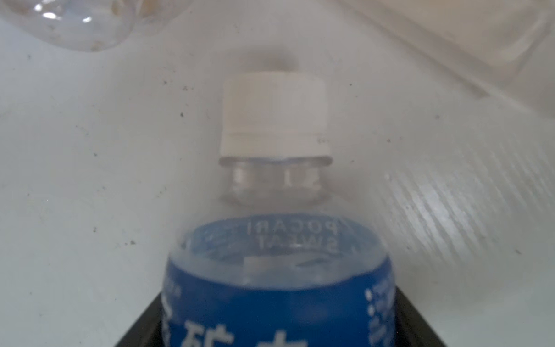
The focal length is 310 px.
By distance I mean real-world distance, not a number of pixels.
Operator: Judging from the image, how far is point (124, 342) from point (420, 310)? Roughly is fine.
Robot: Around 102 mm, point to point.
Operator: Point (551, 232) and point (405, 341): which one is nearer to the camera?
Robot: Point (405, 341) is nearer the lens.
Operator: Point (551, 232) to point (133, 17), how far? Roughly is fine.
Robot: Approximately 159 mm.
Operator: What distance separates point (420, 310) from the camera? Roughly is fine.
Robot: Point (420, 310) sits about 124 mm away.
